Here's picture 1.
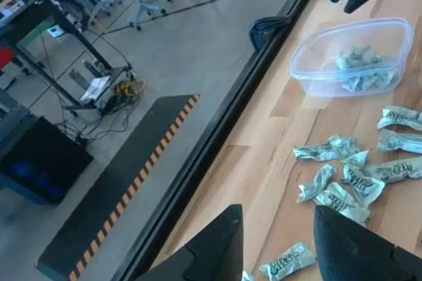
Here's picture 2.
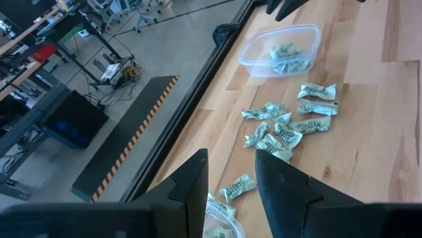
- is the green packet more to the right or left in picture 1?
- Right.
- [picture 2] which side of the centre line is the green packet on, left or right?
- Right.
